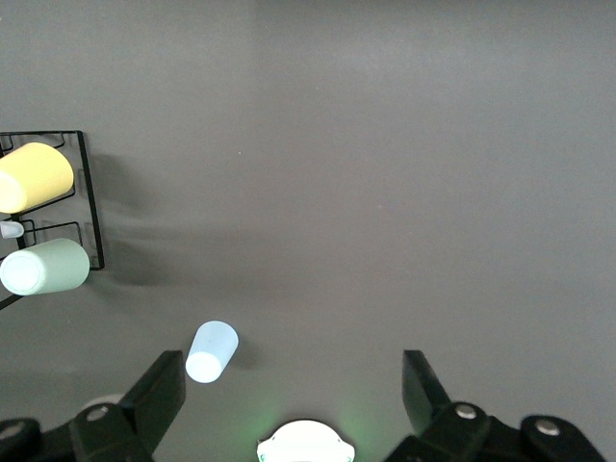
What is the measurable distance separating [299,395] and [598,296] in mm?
552

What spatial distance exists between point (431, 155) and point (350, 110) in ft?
0.462

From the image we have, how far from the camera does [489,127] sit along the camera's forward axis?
0.551 meters

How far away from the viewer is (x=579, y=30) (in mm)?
511

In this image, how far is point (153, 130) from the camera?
0.561m

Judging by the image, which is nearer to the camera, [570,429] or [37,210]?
[570,429]

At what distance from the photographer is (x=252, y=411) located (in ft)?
2.333

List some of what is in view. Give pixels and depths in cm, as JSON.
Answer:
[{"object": "blue cup", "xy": [213, 351], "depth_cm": 58.6}]

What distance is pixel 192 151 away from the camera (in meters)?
0.569

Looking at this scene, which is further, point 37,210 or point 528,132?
point 37,210

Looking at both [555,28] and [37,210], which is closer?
[555,28]

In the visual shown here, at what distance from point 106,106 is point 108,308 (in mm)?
341

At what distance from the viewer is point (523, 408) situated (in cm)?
69.9

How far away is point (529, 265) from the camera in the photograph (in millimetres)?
614

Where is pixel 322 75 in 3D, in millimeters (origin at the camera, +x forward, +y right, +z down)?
(534, 18, -226)

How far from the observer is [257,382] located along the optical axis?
69.1cm

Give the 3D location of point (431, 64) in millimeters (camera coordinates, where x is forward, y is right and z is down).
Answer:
(527, 173, -240)

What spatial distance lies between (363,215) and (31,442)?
1.736 ft
